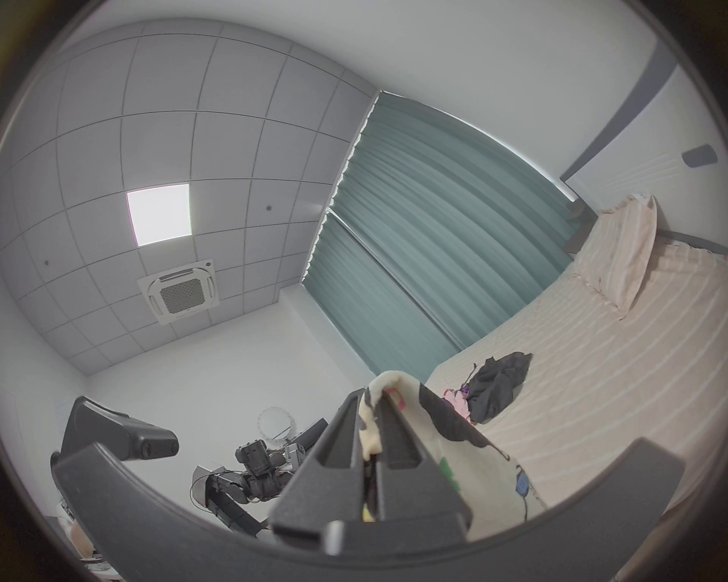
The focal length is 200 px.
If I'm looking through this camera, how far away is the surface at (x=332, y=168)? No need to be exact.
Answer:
approximately 2.25 meters
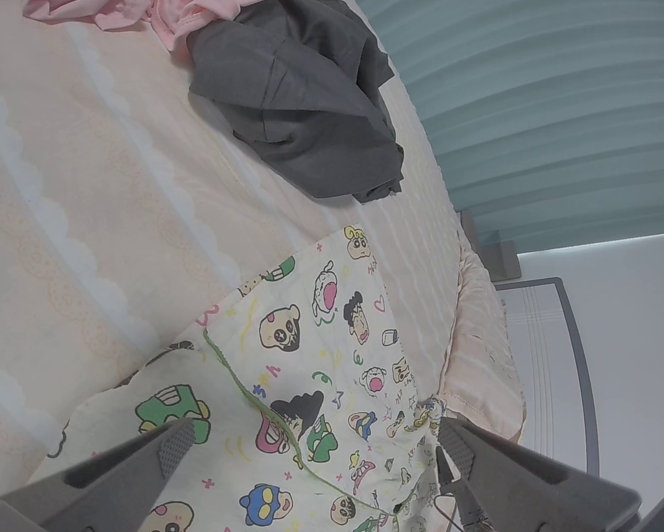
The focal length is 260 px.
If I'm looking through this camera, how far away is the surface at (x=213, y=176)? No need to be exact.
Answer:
approximately 0.18 meters
